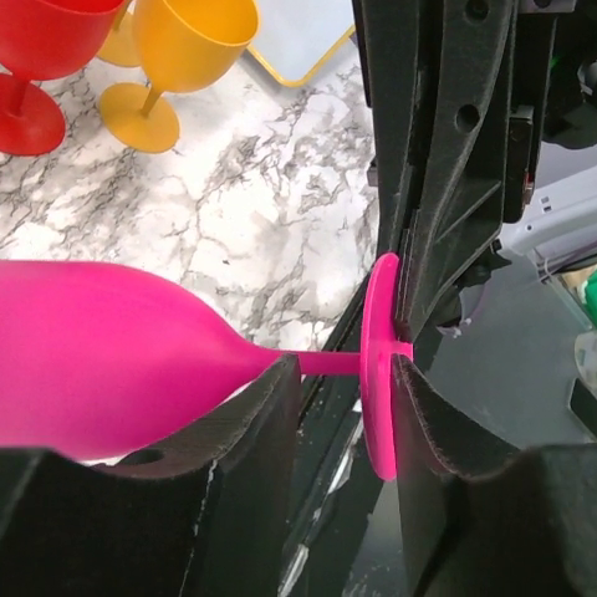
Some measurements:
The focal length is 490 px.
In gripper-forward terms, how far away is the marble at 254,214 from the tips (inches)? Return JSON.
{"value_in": 13.3}
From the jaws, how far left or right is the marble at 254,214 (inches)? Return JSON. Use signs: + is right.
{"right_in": -4.6}
